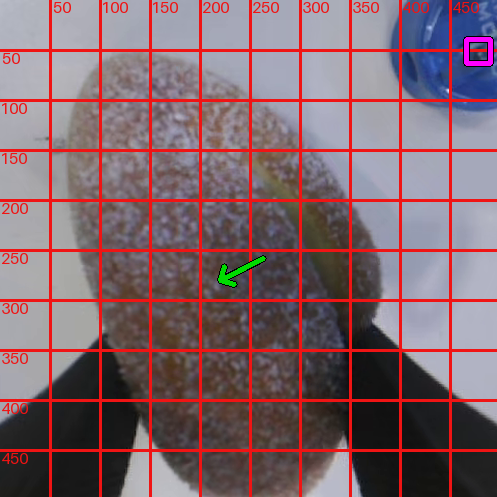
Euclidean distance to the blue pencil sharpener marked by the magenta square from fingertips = 9.3 cm
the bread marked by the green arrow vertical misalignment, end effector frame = up: 2.9 cm
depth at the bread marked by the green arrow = 8.7 cm
